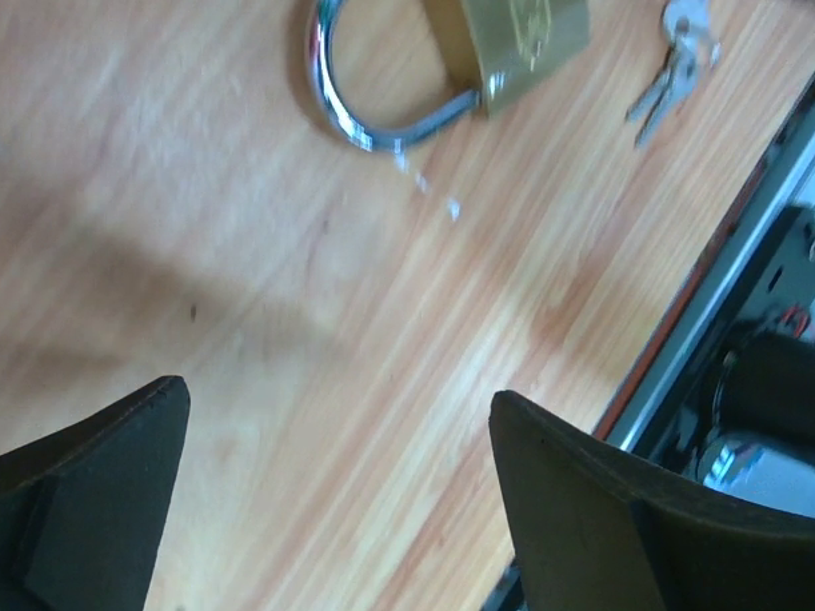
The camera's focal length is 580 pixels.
how far do the fingers have to go forward to get to the shackle at pixel (x=346, y=116) 71 millimeters more.
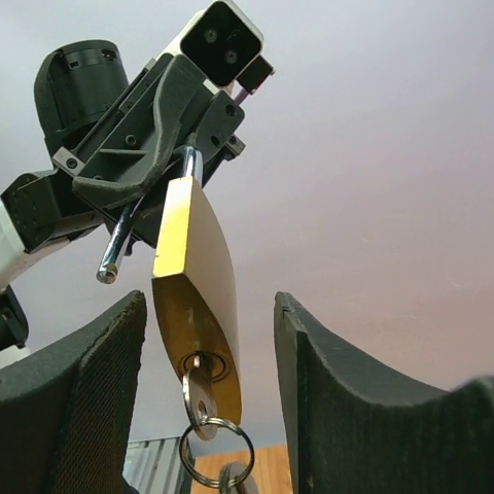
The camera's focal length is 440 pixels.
how far do the fingers have to go forward to get to the shackle at pixel (x=116, y=247) 40 millimeters more.
